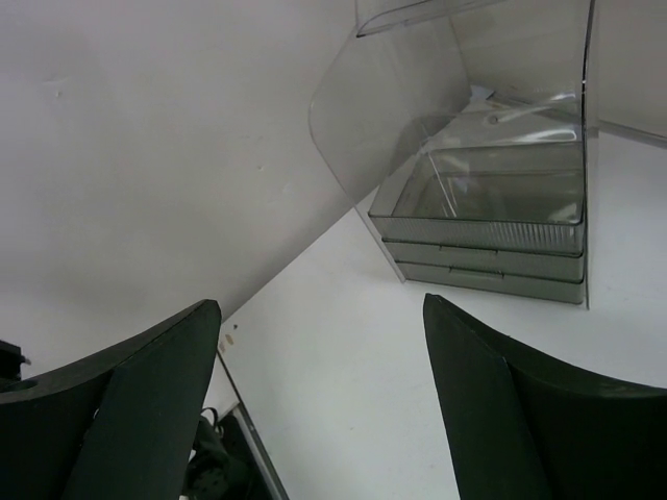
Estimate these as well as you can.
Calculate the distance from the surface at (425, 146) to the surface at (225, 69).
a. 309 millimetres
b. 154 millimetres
a
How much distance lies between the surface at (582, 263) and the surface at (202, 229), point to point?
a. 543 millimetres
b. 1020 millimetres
a
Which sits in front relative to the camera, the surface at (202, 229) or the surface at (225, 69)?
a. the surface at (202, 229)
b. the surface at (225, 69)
b
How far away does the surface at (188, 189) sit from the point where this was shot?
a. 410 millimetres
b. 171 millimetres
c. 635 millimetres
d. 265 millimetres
c
